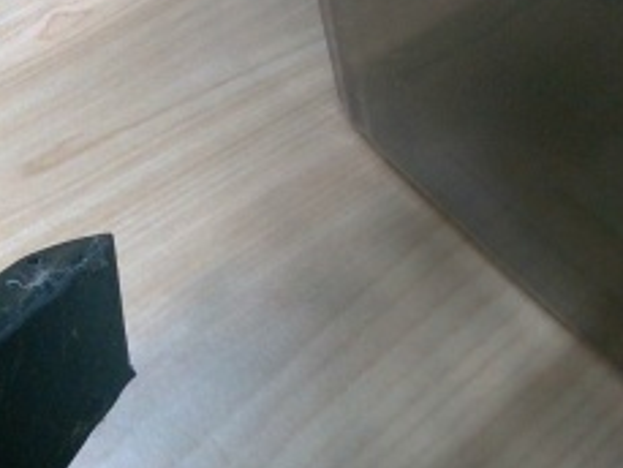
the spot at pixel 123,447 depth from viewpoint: 14.6cm
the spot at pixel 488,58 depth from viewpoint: 10.2cm
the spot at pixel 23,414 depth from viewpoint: 6.7cm
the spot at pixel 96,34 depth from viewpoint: 22.2cm
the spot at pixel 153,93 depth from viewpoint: 20.4cm
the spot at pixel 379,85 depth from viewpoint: 15.7cm
